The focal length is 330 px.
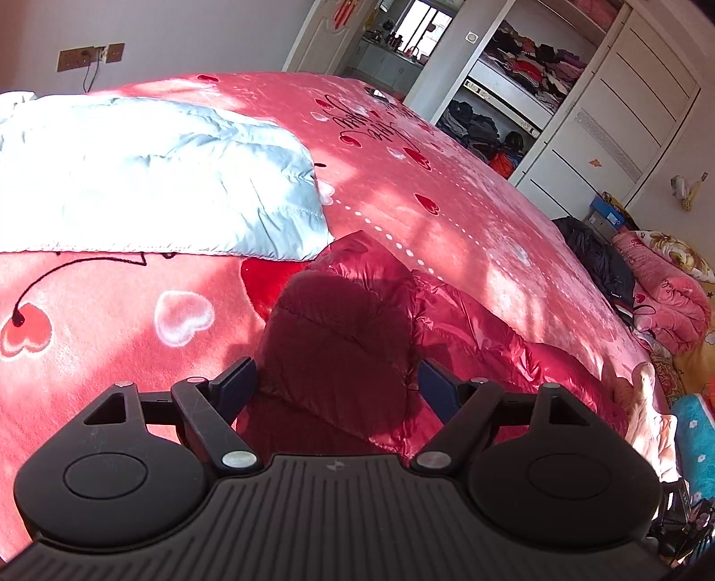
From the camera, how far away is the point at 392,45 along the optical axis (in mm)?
5245

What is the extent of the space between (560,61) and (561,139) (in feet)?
2.289

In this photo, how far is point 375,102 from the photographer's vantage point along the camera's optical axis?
1.136 meters

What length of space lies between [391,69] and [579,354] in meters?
6.529

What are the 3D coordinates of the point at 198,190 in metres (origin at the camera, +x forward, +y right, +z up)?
(0.267, -0.126, 0.085)

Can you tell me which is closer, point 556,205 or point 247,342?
point 247,342

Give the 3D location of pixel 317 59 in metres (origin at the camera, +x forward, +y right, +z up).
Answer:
(2.363, -0.206, 1.931)

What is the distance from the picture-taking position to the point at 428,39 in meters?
4.793

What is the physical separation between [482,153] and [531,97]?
2.096ft

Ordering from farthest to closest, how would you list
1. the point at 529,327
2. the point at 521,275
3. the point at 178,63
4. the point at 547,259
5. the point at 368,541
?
the point at 178,63, the point at 547,259, the point at 521,275, the point at 529,327, the point at 368,541

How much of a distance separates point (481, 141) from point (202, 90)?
2.379 m

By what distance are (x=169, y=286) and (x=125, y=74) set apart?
1574 mm

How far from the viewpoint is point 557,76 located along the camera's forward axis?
1790 mm

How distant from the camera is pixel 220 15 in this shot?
1.303 m

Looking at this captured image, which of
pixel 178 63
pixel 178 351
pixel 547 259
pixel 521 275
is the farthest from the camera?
pixel 178 63

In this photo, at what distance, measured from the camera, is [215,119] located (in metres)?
0.339

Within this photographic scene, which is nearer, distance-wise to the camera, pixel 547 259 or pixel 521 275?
pixel 521 275

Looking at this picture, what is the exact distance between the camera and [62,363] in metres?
0.160

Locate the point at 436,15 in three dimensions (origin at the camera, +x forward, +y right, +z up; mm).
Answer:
(4473, 1755, 5001)

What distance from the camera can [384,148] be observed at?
70.5 centimetres

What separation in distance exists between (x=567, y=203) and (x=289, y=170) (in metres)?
2.651

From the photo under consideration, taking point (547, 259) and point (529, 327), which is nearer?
point (529, 327)

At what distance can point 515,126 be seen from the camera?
7.313ft
